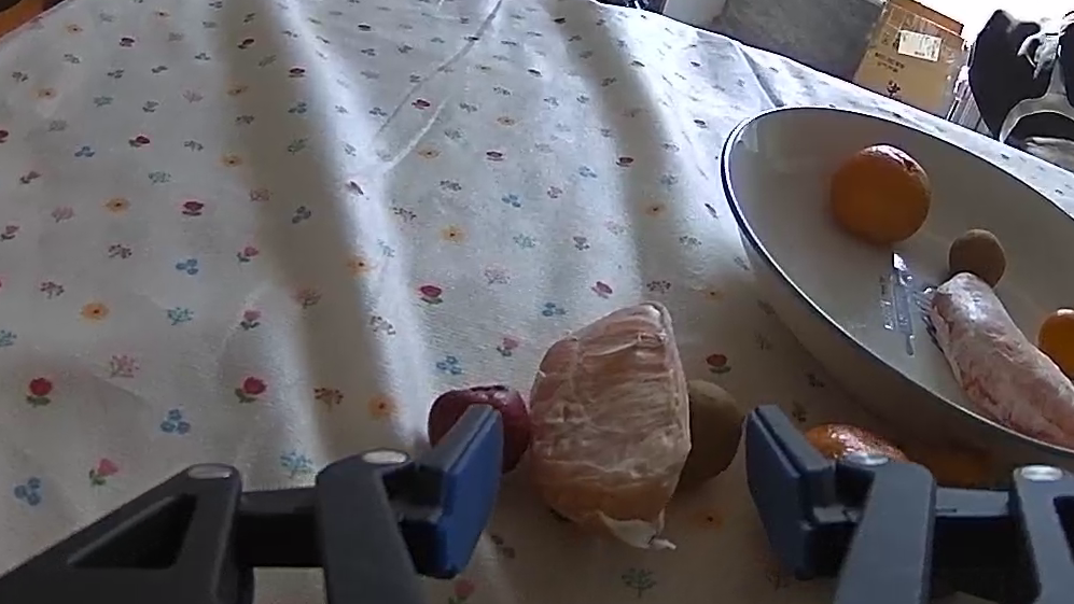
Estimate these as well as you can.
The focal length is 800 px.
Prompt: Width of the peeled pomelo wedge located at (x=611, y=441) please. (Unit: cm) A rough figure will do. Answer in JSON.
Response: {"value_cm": 4}

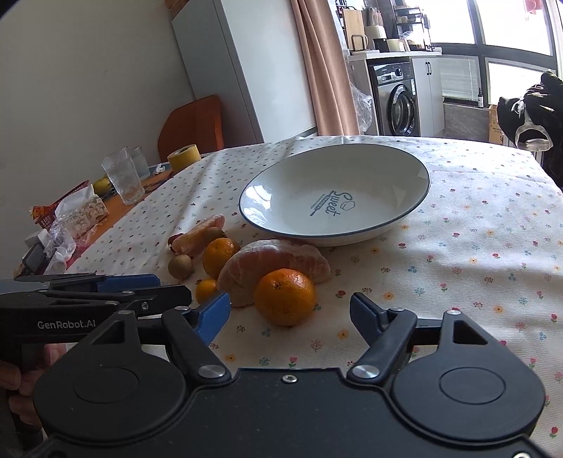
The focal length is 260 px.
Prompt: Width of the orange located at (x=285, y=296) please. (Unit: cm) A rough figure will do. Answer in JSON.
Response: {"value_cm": 4}

